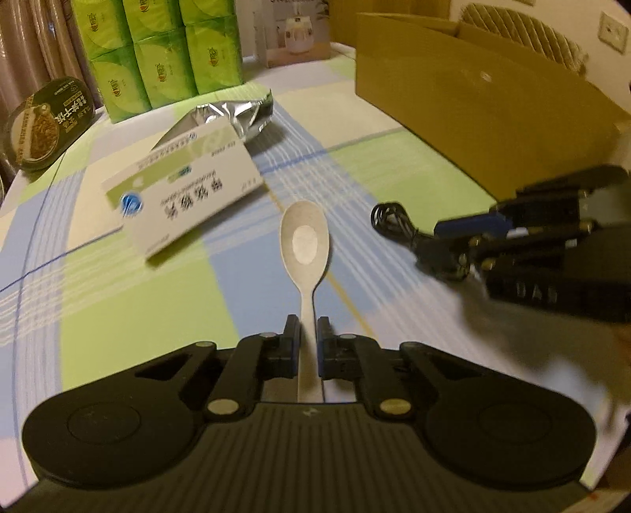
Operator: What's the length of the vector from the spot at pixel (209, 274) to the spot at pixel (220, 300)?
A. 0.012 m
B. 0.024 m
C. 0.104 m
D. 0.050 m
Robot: B
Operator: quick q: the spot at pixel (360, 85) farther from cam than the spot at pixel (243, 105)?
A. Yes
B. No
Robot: A
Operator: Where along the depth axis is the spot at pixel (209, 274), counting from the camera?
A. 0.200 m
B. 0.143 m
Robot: A
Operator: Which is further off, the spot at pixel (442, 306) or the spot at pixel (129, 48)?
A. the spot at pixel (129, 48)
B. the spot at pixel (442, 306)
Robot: A
